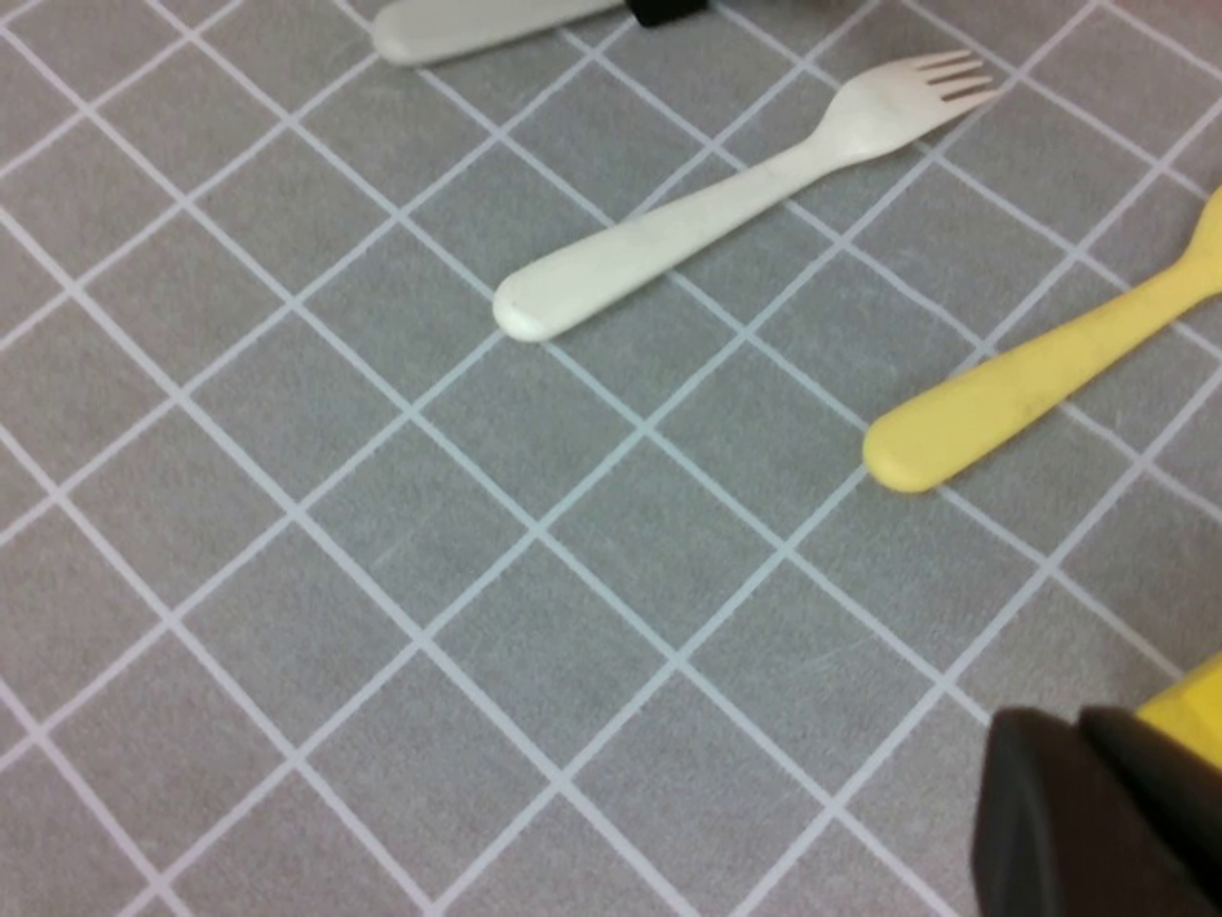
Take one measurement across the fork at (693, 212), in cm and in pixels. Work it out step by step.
Physical size ≈ 16.1 cm
Opposite edges: (496, 320), (976, 59)
Apparent size = √((976 − 496)² + (320 − 59)²) = 546 px
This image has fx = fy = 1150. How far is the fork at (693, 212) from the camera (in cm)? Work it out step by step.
Depth = focal length × physical size ÷ apparent size = 1150 × 16.1 ÷ 546 = 33.9 cm
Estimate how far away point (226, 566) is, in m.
0.289
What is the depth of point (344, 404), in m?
0.305
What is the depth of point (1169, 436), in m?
0.292
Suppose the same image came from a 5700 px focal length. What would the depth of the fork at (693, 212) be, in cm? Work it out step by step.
Depth = focal length × physical size ÷ apparent size = 5700 × 16.1 ÷ 546 = 168.1 cm
